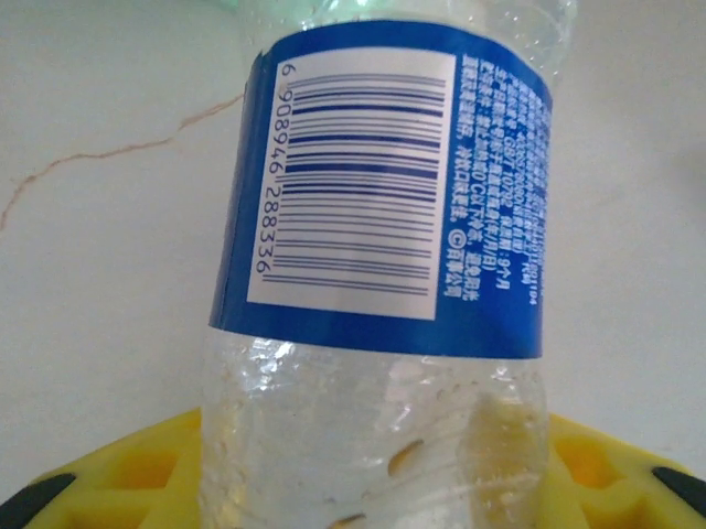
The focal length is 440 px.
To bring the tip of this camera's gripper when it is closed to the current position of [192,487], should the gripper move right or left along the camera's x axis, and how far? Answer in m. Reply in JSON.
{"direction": "left", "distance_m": 0.024}

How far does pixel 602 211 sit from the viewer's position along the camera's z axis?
17.6 cm

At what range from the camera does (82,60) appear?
12.9 cm

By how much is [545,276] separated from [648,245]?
0.057 meters

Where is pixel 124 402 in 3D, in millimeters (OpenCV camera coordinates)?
(-60, 37, 113)

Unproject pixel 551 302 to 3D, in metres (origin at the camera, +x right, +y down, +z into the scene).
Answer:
(0.073, 0.014, 0.159)

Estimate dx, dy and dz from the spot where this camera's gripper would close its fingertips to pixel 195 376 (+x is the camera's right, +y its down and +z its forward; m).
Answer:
(-0.045, -0.004, 0.026)

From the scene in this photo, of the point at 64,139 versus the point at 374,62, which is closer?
the point at 374,62

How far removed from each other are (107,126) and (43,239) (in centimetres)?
3.8

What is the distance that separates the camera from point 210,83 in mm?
139

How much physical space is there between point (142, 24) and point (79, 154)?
4.8cm

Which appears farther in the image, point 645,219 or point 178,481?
point 645,219

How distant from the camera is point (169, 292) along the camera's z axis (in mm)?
122

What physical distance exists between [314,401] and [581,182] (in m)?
0.166

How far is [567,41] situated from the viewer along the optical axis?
0.188 meters

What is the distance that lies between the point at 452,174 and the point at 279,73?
28mm

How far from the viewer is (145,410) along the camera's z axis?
0.114 m

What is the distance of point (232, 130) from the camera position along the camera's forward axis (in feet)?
0.452

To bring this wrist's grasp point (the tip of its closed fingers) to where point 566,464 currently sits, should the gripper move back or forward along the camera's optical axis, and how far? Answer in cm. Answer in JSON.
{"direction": "back", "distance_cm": 2.6}

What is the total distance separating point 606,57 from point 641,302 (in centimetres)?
11.3

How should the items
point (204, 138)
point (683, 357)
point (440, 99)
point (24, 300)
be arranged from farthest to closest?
point (683, 357) → point (204, 138) → point (24, 300) → point (440, 99)

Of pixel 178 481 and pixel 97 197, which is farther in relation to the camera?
pixel 97 197

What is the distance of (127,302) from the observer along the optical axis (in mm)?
118

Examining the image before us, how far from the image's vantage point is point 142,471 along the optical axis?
66mm

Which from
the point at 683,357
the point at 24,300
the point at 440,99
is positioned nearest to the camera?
the point at 440,99

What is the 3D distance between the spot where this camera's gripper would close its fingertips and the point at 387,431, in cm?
4.3

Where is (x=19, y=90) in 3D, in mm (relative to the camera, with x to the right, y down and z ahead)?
(-95, -49, 122)
